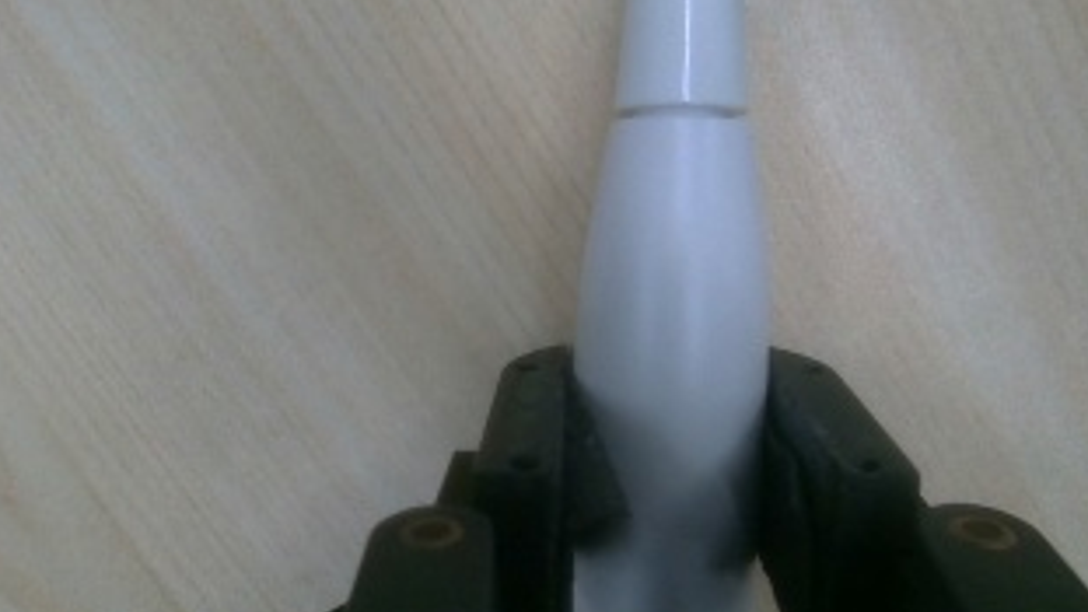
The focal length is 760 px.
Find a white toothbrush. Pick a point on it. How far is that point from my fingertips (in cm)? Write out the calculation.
Where the fingertips would meet: at (650, 400), depth: about 11.2 cm
White toothbrush: at (666, 306), depth: about 8.1 cm
Forward = object depth - fingertip depth = 8.1 - 11.2 = -3.1 cm
Right of the fingertips: about -0.1 cm
Down from the fingertips: about -1.2 cm
Straight-line distance = sqrt(forward^2 + right^2 + down^2) = sqrt((-3.1)^2 + (-0.1)^2 + (-1.2)^2) = 3.3 cm
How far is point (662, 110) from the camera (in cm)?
7.9
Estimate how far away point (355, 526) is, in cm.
12.1
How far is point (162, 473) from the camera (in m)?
0.12
